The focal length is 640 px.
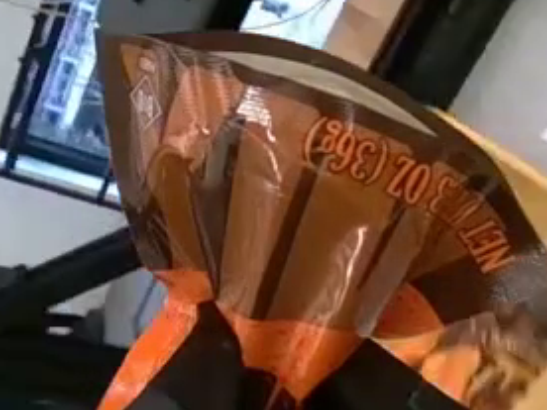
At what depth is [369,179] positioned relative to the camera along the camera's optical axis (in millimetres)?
81

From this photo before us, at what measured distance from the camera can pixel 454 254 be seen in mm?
87

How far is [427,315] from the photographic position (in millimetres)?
93

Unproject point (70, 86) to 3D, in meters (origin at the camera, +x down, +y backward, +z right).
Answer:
(-0.520, -2.755, -0.891)

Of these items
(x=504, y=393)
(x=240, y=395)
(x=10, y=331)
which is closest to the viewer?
(x=240, y=395)

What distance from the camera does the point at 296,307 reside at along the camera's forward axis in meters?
0.08

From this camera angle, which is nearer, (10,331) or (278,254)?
(278,254)

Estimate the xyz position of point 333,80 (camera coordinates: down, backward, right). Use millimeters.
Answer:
(-16, -87, 8)

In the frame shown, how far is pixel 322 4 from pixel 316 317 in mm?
531

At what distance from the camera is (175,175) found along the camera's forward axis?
0.294 ft

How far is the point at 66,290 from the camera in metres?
0.38

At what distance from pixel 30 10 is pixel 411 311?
2780mm

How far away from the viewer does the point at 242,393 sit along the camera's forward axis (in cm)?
8.0

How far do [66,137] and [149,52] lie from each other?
292.1 cm

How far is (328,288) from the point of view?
0.08m

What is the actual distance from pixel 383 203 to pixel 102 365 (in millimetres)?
369

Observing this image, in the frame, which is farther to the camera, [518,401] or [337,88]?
[518,401]

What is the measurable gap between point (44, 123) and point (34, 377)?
8.501 feet

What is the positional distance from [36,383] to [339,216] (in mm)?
364

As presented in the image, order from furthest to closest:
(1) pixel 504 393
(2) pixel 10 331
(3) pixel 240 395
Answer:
(2) pixel 10 331 > (1) pixel 504 393 > (3) pixel 240 395

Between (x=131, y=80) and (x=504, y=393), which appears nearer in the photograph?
(x=131, y=80)

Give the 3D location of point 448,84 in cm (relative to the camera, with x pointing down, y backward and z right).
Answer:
(-7.1, -39.4, 10.3)

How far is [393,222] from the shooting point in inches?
3.21
